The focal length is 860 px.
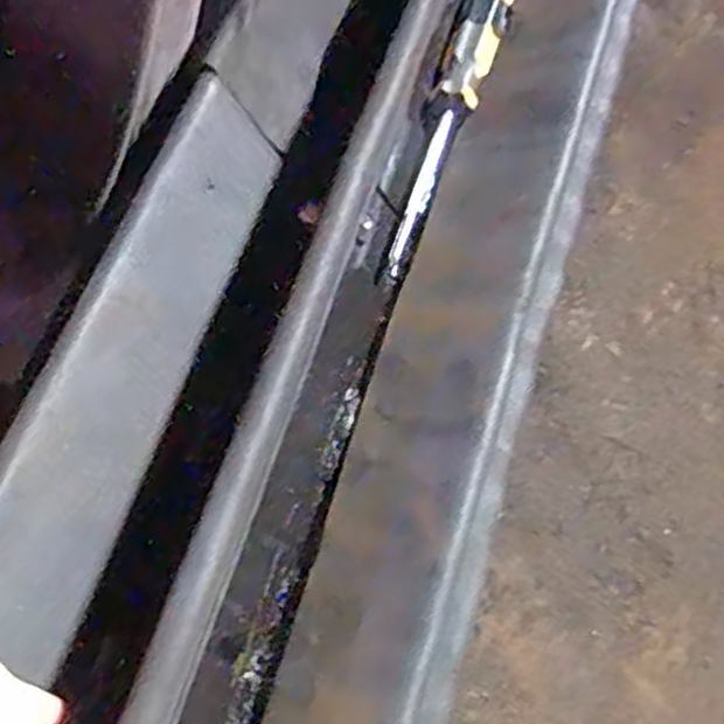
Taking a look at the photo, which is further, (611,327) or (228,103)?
(611,327)

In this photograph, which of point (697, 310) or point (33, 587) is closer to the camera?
point (33, 587)

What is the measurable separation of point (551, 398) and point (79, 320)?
1.458 ft

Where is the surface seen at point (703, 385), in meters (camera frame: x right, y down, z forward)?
(0.276, 0.021, 0.702)

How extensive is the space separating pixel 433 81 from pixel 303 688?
29.3 cm

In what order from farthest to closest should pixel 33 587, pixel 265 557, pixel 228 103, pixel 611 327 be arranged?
pixel 611 327 → pixel 228 103 → pixel 265 557 → pixel 33 587

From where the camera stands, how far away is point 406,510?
32.4 centimetres

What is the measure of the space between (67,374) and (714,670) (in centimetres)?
50.5

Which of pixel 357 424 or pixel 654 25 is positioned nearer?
pixel 357 424

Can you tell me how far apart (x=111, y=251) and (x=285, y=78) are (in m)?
0.136

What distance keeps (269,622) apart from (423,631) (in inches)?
2.84

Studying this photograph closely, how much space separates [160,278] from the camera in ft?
1.115

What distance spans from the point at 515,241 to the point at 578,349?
34.3cm

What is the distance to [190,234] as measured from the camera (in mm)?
354

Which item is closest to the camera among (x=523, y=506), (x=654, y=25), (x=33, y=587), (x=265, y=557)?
(x=33, y=587)

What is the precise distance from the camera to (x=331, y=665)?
0.992 ft

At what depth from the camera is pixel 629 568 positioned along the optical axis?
0.625 metres

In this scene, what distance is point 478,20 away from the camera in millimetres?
454

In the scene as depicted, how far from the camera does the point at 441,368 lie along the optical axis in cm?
36.1

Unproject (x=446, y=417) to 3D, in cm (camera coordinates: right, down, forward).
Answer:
(3.4, 2.3, 34.4)

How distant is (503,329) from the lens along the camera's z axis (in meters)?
0.351

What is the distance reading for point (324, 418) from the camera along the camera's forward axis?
0.371m

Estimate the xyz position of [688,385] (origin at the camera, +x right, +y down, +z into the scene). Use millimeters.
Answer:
(263, 21, 700)
